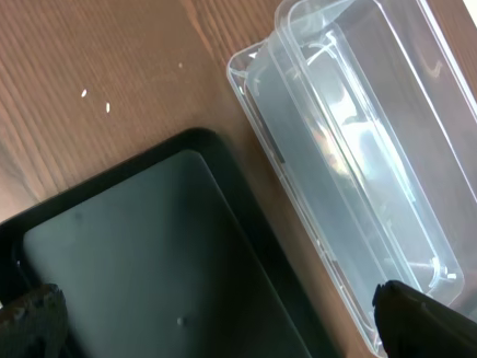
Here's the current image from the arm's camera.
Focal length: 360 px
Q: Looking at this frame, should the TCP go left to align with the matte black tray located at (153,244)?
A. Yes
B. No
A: A
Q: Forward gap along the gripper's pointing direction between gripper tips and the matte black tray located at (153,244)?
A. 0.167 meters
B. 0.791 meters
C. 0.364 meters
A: A
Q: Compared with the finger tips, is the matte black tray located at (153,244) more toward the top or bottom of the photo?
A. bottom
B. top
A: B
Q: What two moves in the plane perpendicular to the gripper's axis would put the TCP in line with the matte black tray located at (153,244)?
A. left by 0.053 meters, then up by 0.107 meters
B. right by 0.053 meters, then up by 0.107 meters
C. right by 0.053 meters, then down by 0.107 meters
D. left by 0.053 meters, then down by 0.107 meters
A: D
